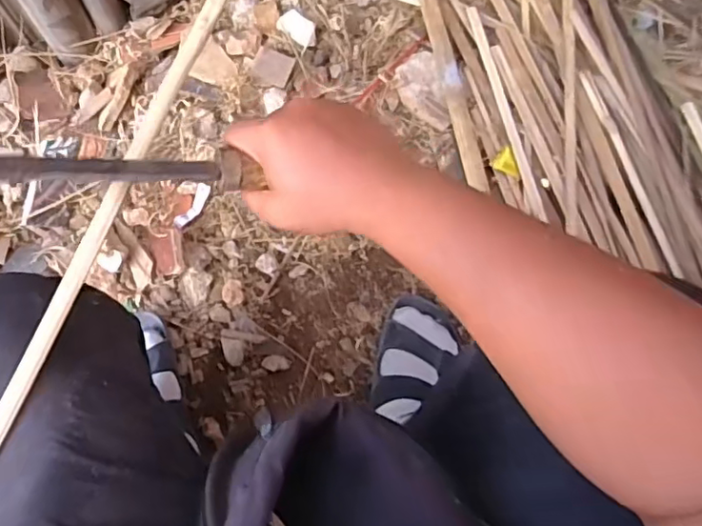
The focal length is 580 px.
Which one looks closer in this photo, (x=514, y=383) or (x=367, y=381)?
(x=514, y=383)

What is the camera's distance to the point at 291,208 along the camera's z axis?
0.38 meters

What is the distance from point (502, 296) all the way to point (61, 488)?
11.37 inches

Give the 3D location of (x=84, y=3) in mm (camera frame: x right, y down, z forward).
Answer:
(-382, -373, 740)

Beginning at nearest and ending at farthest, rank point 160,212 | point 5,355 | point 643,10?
point 5,355 → point 160,212 → point 643,10

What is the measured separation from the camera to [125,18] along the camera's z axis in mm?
788

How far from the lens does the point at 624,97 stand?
0.83 meters

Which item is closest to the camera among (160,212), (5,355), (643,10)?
(5,355)

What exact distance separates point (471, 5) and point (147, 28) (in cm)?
49.2

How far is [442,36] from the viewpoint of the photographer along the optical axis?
85.3cm

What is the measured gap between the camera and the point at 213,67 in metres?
0.80

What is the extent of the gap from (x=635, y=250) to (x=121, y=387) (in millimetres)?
650

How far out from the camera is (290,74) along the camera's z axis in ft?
2.71

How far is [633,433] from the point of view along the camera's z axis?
33.1 centimetres

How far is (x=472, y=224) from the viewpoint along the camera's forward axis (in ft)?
1.14

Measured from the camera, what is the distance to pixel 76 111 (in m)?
0.78

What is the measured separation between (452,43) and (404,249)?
60.6 centimetres

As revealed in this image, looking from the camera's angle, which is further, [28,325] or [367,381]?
[367,381]

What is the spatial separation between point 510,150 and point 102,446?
2.142 ft

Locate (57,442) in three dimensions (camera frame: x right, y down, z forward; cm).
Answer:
(-18.8, 11.4, 36.6)

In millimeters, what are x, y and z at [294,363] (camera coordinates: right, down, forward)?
(-80, 126, 793)

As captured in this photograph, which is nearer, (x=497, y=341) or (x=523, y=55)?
(x=497, y=341)

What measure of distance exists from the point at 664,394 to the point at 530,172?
0.55m
